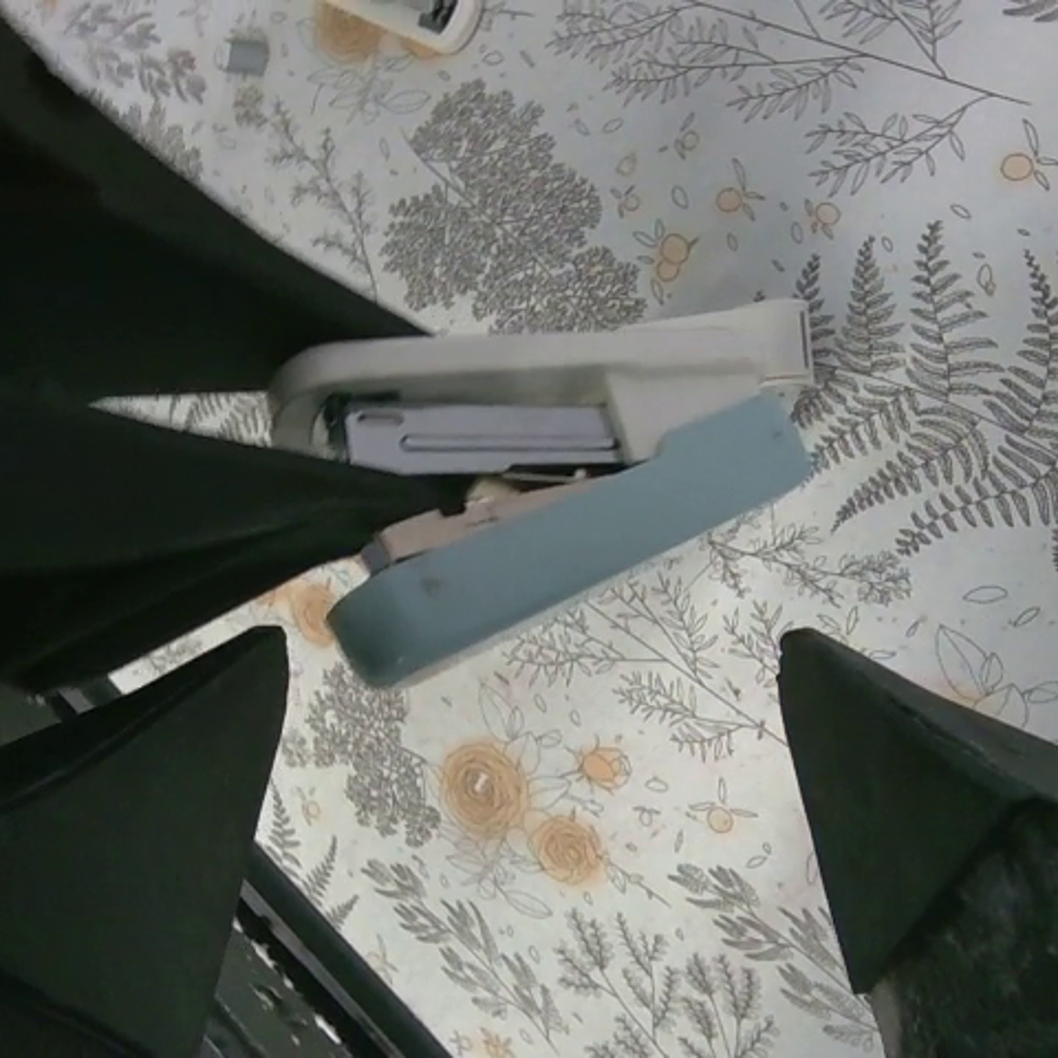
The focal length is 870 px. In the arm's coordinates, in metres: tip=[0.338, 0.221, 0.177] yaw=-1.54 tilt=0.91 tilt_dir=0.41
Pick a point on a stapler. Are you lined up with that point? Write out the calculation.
Stapler: at (613, 446)
Spot straight below the gripper: (532, 646)
Offset right in the image ≈ 0.005 m
Offset up in the image ≈ 0.036 m
Image right, in the arm's axes = (cos(yaw), sin(yaw)) = (cos(-1.54), sin(-1.54)) = (0.031, -1.000)
Image up, in the arm's axes = (-sin(yaw), cos(yaw)) = (1.000, 0.031)
Move = offset right × image right + offset up × image up = 0.005 × (0.031, -1.000) + 0.036 × (1.000, 0.031) = (0.036, -0.004) m
New position = tip + move = (0.338, 0.221) + (0.036, -0.004) = (0.374, 0.217) m
Length of the move = √(0.036² + (-0.004)²) = 0.036 m
Lined up (within 0.02 m)? 0.036 ≥ 0.02, so no
